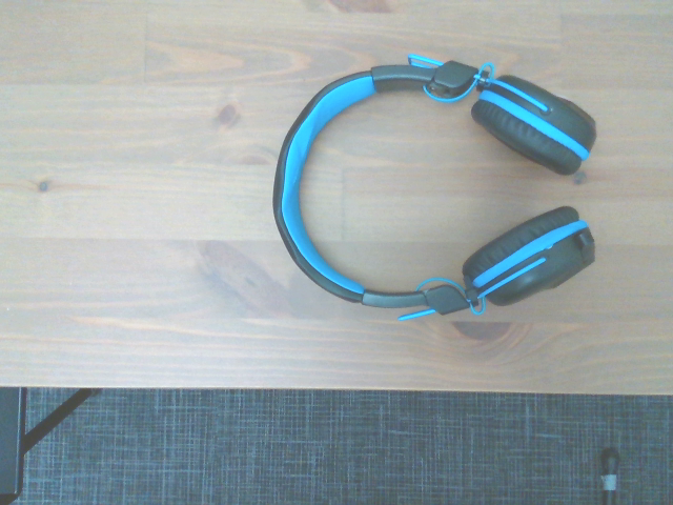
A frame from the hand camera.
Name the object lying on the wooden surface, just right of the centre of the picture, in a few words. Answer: black and blue headphones
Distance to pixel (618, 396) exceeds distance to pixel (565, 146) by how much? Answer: Approximately 0.779 metres.
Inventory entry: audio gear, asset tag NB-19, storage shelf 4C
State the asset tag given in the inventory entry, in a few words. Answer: NB-19
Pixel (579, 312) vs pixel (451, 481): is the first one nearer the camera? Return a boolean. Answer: true
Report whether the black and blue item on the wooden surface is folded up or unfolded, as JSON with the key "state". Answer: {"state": "unfolded"}
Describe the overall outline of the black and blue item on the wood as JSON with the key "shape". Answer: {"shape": "C-shaped"}
